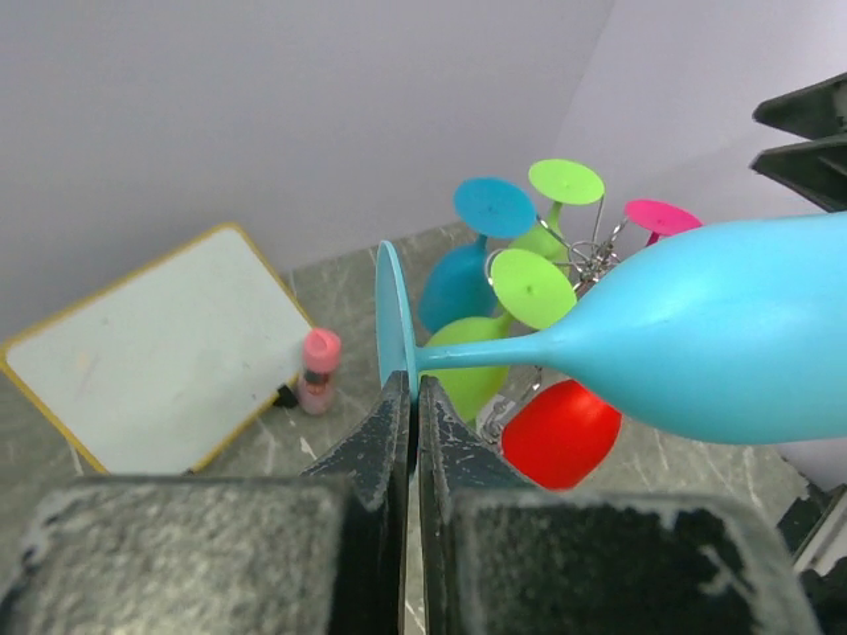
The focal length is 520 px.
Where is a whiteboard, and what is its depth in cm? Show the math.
Pixel: (151, 371)
Edges: (60, 428), (294, 300)
Size in pixels = √((294 − 60)² + (428 − 300)²) = 267 px
Actual size ≈ 29.4 cm
Depth = focal length × actual size / size in pixels = 520 × 29.4 / 267 = 57.3 cm
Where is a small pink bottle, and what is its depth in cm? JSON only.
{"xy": [322, 347], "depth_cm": 57.2}
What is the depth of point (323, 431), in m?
0.646
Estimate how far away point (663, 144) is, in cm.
81.9
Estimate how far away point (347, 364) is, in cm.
72.5
